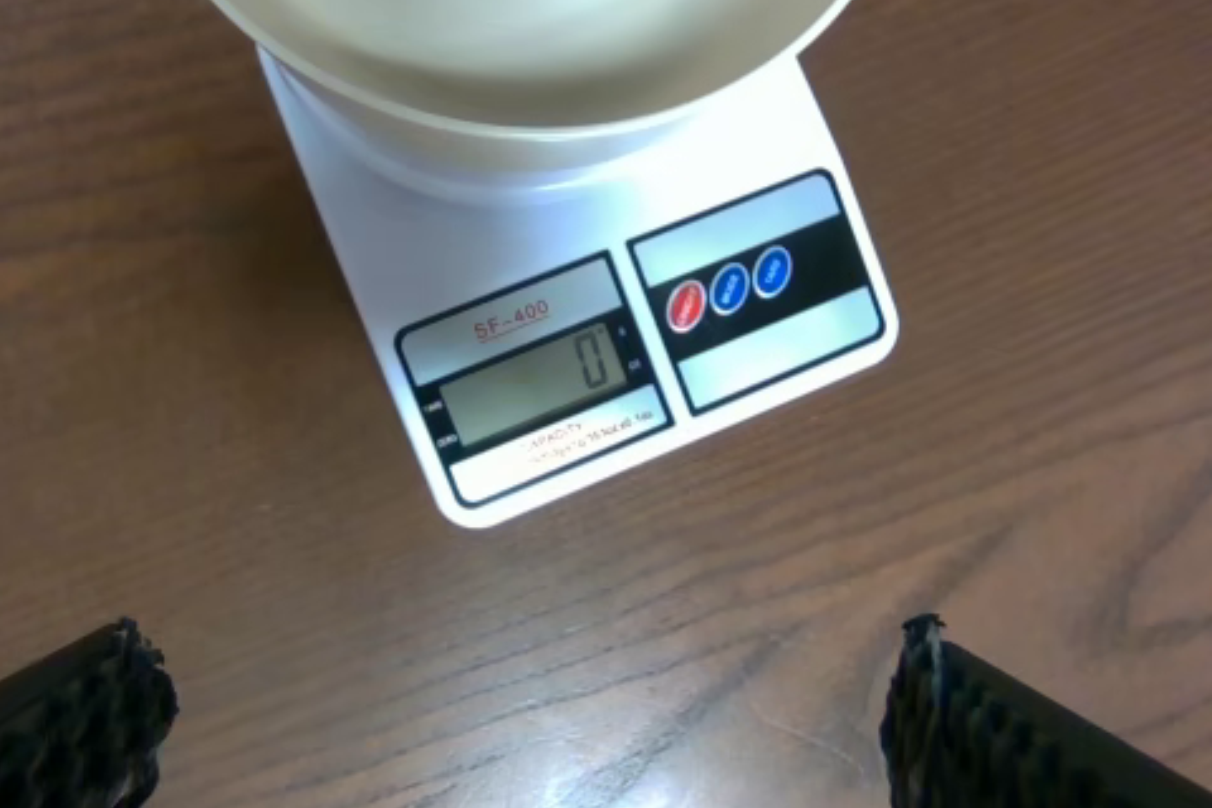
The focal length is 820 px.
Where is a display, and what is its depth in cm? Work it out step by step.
Pixel: (559, 372)
Opposite edges: (451, 415), (614, 353)
Size in the image = √((614 - 451)² + (415 - 353)²) = 174 px
Actual size ≈ 5.1 cm
Depth = focal length × actual size / size in the image = 820 × 5.1 / 174 = 24.0 cm
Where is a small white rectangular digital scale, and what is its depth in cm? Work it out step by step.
Pixel: (604, 314)
Opposite edges: (354, 300), (821, 114)
Size in the image = √((821 - 354)² + (300 - 114)²) = 503 px
Actual size ≈ 15.1 cm
Depth = focal length × actual size / size in the image = 820 × 15.1 / 503 = 24.6 cm
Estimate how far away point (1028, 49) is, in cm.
28.0
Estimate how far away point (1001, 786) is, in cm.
8.1
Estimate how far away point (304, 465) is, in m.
0.248
